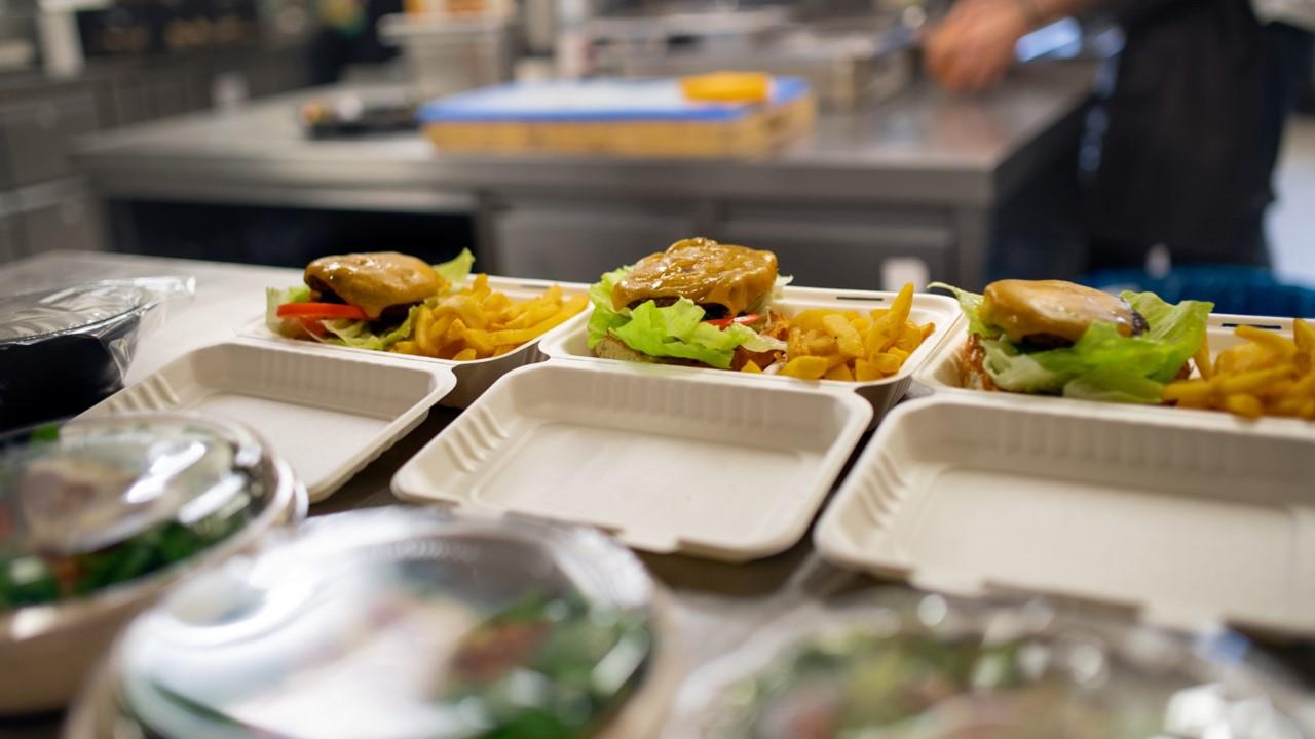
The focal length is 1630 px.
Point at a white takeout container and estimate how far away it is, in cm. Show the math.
Pixel: (644, 457)
Endpoints: (419, 453), (846, 457)
Span in pixels = sqrt((846 - 419)^2 + (457 - 453)^2) = 427 px
Real span: about 25.8 cm
Depth = focal length * real span / span in pixels = 1630 * 25.8 / 427 = 98.5 cm
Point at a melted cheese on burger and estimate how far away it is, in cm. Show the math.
Pixel: (1051, 309)
Endpoints: (981, 305), (1132, 313)
Span in pixels = sqrt((1132 - 981)^2 + (313 - 305)^2) = 151 px
Real span: about 9.0 cm
Depth = focal length * real span / span in pixels = 1630 * 9.0 / 151 = 97.2 cm
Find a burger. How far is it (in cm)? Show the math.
Pixel: (1077, 341)
Endpoints: (970, 336), (1203, 344)
Span in pixels = sqrt((1203 - 970)^2 + (344 - 336)^2) = 233 px
Real span: about 13.8 cm
Depth = focal length * real span / span in pixels = 1630 * 13.8 / 233 = 96.5 cm
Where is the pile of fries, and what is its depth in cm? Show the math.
Pixel: (484, 322)
Endpoints: (392, 349), (587, 304)
Span in pixels = sqrt((587 - 392)^2 + (349 - 304)^2) = 200 px
Real span: about 13.5 cm
Depth = focal length * real span / span in pixels = 1630 * 13.5 / 200 = 110.0 cm
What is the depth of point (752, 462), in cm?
98.1
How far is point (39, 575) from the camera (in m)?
0.775
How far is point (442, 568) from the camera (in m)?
0.784
